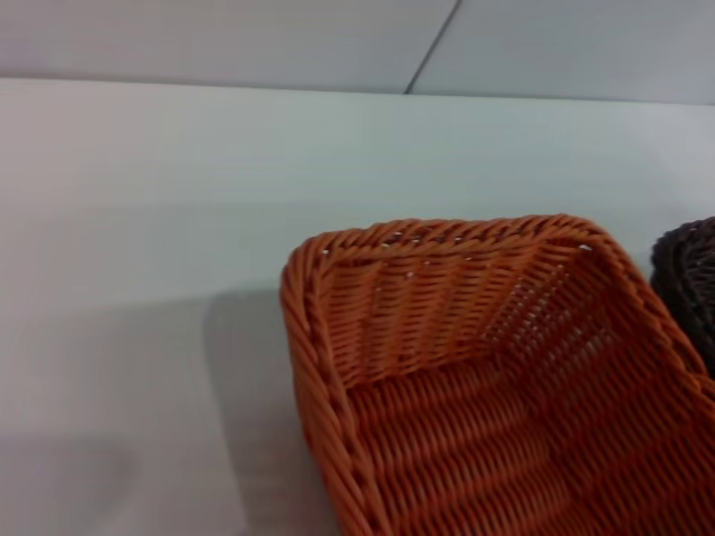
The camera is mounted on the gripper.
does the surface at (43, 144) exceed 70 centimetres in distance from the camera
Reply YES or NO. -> NO
